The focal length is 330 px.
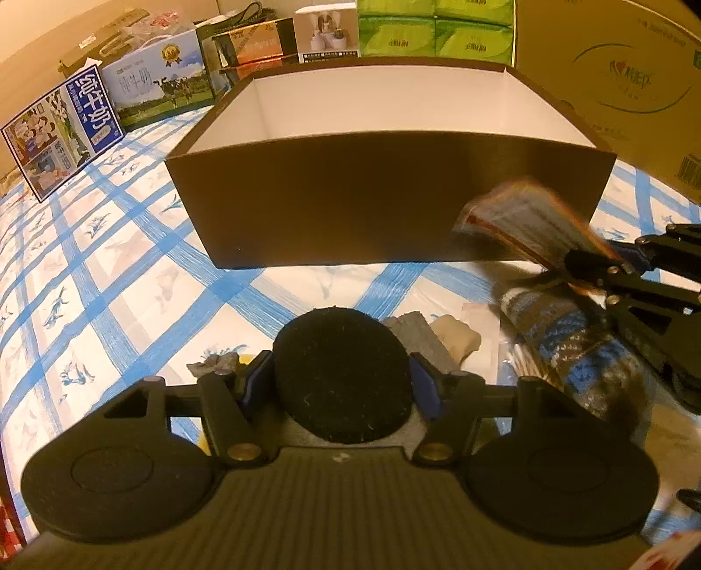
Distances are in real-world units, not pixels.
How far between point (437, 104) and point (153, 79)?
2.124 feet

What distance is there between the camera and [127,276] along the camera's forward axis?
298 millimetres

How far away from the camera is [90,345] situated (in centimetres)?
24.2

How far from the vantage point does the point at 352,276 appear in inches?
10.52

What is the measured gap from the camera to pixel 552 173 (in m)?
0.189

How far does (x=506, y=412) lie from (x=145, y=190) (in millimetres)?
507

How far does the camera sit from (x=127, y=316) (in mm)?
262

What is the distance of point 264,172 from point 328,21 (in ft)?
1.552

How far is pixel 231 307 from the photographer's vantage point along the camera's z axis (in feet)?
0.847

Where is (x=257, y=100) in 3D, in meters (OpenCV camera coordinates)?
(-0.111, -0.236, 0.380)

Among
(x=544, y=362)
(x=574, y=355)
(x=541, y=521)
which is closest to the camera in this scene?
(x=541, y=521)

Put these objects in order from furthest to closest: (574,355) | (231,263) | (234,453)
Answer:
(231,263) → (574,355) → (234,453)

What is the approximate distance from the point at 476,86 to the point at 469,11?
6.94 inches

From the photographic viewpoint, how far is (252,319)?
0.249 m

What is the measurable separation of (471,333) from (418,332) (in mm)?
48

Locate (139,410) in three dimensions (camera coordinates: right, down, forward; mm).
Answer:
(-59, 39, 77)

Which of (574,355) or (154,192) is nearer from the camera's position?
(574,355)

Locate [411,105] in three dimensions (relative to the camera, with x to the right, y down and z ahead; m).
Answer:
(0.093, -0.228, 0.383)

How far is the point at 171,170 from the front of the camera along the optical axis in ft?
0.672

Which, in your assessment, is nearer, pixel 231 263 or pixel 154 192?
pixel 231 263

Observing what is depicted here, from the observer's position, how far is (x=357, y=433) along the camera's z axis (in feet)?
0.373

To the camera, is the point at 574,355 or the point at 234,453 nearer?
the point at 234,453

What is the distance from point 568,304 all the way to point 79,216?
63.9 cm
